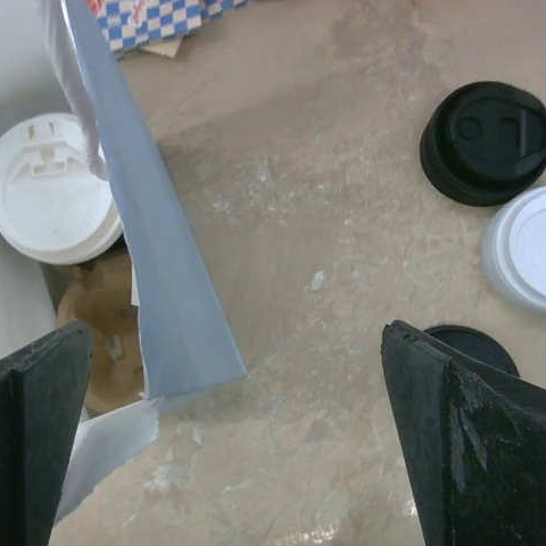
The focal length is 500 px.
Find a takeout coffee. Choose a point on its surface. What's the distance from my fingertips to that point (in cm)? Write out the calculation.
Where the fingertips would meet: at (235, 331), depth ≈ 15.0 cm
Takeout coffee: at (47, 188), depth ≈ 28.3 cm
Ahead = object depth - fingertip depth = 28.3 - 15.0 = 13.3 cm
Right of the fingertips ≈ -11.0 cm
Down from the fingertips ≈ -6.9 cm
Straight-line distance = √(ahead² + right² + down²) = √(13.3² + (-11.0)² + (-6.9)²) = 18.6 cm
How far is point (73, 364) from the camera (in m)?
0.133
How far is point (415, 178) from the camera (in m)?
0.387
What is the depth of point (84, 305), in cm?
34.6
